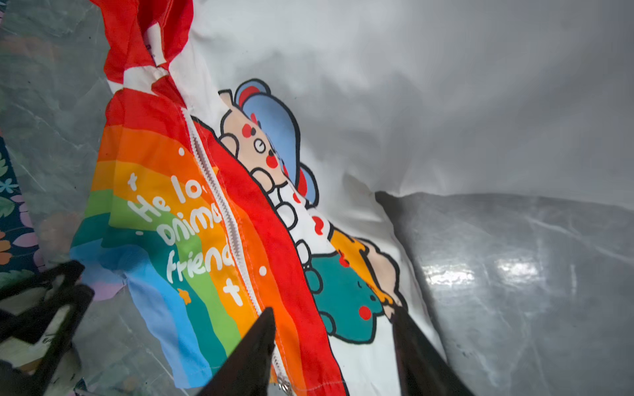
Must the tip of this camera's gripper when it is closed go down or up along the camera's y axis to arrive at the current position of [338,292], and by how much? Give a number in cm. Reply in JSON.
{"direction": "down", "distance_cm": 2.8}

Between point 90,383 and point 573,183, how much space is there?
865 millimetres

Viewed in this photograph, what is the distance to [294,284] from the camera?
0.697 ft

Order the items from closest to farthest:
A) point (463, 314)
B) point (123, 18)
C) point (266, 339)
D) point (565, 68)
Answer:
point (266, 339), point (565, 68), point (463, 314), point (123, 18)

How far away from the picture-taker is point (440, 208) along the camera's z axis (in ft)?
0.50

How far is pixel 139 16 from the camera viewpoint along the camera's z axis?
0.669 ft

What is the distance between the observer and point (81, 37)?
0.31 meters

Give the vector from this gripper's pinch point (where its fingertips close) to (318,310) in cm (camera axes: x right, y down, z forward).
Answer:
(-0.4, 5.0, 11.0)

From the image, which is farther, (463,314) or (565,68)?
(463,314)

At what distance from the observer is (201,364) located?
28.5 centimetres

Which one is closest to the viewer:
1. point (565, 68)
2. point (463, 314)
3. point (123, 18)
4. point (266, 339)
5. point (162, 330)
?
point (266, 339)

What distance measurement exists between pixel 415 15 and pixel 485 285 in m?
0.17

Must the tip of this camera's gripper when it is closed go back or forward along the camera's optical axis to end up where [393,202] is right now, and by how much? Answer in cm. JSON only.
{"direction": "forward", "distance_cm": 7.1}

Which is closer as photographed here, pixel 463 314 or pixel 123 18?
pixel 463 314

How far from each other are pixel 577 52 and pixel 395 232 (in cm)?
13.5

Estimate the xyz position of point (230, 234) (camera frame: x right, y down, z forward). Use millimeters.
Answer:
(-98, 40, 234)

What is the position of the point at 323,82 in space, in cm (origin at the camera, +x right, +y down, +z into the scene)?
(0.1, -7.8, 16.5)

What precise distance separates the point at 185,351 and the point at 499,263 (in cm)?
36.1

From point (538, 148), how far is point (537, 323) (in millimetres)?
102

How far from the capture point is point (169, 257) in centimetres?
27.5

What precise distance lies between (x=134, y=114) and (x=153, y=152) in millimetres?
39

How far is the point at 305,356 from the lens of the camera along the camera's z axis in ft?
0.72

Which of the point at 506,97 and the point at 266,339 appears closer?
the point at 266,339

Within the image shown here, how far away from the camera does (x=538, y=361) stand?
14.3 centimetres

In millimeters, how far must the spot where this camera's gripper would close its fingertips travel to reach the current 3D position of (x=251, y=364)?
33

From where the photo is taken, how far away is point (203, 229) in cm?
25.2

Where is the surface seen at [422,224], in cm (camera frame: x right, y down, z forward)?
(7.2, 2.0, 16.0)
